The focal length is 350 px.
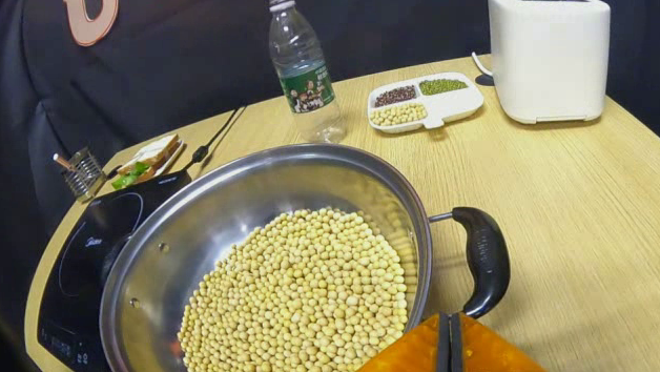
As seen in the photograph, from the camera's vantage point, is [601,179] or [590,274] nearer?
[590,274]

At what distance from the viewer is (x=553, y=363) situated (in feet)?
0.442

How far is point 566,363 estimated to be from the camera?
0.428 ft

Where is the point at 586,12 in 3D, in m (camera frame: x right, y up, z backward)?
(0.218, 0.188, -0.201)

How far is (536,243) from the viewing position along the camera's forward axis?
0.671 ft

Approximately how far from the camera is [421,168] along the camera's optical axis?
0.324 meters

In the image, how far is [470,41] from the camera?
0.587 metres

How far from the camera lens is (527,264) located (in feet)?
0.641

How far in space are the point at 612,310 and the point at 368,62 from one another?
0.650 m

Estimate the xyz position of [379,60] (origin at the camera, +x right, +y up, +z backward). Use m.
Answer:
(0.089, 0.293, -0.649)

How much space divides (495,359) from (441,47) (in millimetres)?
670

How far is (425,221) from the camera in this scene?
0.187 metres

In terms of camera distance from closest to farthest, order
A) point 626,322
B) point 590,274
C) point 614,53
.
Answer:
point 626,322, point 590,274, point 614,53

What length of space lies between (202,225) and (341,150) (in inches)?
6.22

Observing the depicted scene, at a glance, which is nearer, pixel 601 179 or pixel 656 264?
pixel 656 264

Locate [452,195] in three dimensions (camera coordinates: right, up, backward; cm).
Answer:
(10.6, -1.0, -27.8)

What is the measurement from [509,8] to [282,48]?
0.804ft

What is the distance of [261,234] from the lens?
309mm

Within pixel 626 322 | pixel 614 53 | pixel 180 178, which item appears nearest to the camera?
pixel 626 322

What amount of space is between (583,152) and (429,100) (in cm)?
20.9

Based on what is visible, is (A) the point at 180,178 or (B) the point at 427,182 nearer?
(B) the point at 427,182

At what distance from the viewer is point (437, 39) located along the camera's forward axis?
59.9 cm

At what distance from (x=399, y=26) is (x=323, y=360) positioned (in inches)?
25.49
